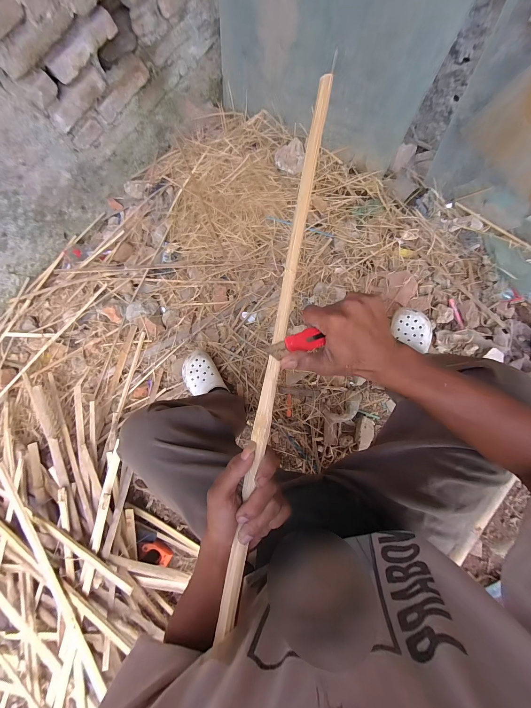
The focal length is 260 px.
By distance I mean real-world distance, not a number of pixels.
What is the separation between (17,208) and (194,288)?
58.7cm

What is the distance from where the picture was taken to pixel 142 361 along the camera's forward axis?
0.884 meters

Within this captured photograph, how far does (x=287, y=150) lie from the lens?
3.034 feet

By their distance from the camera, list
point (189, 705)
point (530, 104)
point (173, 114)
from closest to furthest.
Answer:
point (189, 705)
point (530, 104)
point (173, 114)

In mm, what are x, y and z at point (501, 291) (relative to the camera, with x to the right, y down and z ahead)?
(687, -181, 769)

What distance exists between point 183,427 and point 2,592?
2.915ft

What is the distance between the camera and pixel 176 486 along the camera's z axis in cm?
41.9

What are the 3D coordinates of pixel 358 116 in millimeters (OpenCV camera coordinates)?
(274, -697, 776)

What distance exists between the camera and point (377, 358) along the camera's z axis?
29.1 centimetres

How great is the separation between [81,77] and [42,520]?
4.176 ft

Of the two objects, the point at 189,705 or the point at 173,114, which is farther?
the point at 173,114

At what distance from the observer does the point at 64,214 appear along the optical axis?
92.0 cm

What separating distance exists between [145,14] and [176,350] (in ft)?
3.272

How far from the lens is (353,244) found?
863 millimetres

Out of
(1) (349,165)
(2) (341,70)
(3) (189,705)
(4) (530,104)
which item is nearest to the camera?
(3) (189,705)

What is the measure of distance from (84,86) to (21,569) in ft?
4.666

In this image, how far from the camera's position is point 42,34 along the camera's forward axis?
66.2cm

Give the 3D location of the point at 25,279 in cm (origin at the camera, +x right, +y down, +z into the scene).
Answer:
(-89.2, -27.5, 98.3)

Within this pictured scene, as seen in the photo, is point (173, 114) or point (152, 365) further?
point (173, 114)

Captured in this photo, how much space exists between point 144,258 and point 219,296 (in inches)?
13.43

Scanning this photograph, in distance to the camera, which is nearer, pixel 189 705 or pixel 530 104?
pixel 189 705

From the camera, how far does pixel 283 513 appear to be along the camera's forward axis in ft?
0.913

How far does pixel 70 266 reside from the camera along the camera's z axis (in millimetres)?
987
